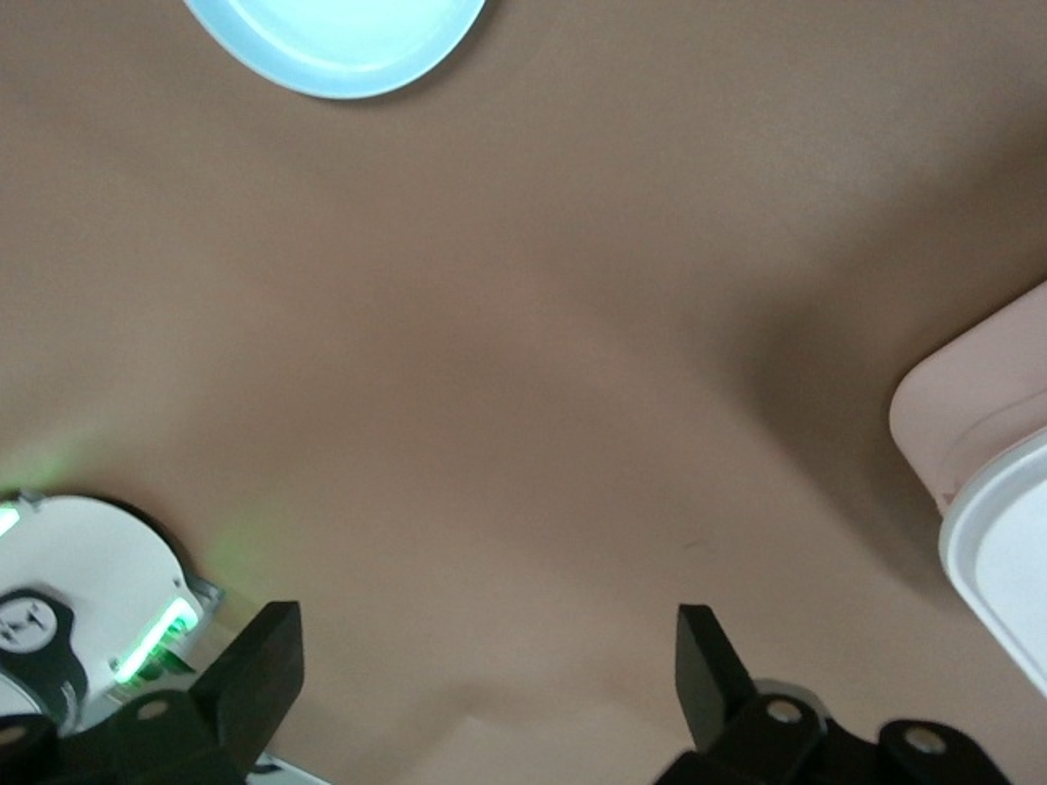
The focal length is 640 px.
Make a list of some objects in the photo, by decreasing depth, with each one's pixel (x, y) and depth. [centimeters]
- light blue plate: [319, 48], 35.0 cm
- pink plastic container: [970, 419], 33.1 cm
- white plastic lid: [993, 537], 28.7 cm

